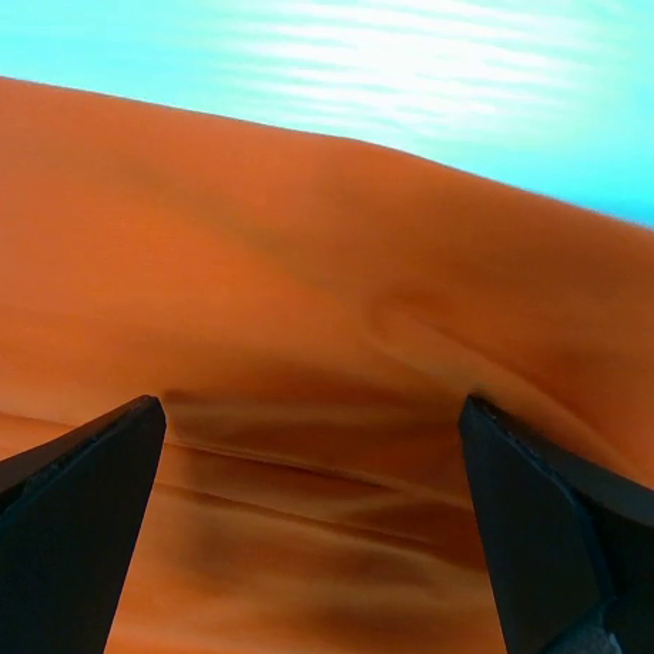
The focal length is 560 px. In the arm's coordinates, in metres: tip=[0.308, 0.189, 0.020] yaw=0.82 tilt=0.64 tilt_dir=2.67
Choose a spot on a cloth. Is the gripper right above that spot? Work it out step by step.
Cloth: at (308, 486)
Going straight down, the gripper lands at: (317, 403)
Offset right in the image ≈ -0.003 m
Offset up in the image ≈ -0.027 m
Image right, in the arm's axes = (cos(yaw), sin(yaw)) = (cos(0.82), sin(0.82)) = (0.682, 0.731)
Image up, in the arm's axes = (-sin(yaw), cos(yaw)) = (-0.731, 0.682)
Move = offset right · image right + offset up · image up = -0.003 · (0.682, 0.731) + (-0.027) · (-0.731, 0.682) = (0.018, -0.021) m
Goal = tip + move = (0.308, 0.189) + (0.018, -0.021) = (0.326, 0.168) m
Length of the move = √(0.018² + (-0.021)²) = 0.028 m
Lined up (within 0.02 m)? 0.028 ≥ 0.02, so no
